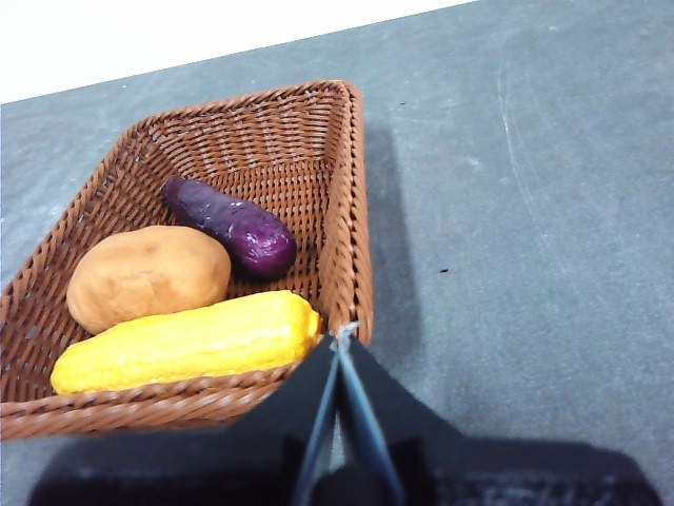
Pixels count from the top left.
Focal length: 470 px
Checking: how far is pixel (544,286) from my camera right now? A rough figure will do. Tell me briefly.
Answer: Estimated at 11 inches.
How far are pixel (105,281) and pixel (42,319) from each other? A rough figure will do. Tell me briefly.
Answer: approx 2 inches
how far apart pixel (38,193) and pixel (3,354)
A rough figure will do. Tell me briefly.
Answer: The distance is about 12 inches.
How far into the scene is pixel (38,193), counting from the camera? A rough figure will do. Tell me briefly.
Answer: Pixel (38,193) sits about 19 inches away.
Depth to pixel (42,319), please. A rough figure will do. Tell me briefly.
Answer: Pixel (42,319) sits about 10 inches away.
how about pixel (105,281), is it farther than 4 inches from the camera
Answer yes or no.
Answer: yes
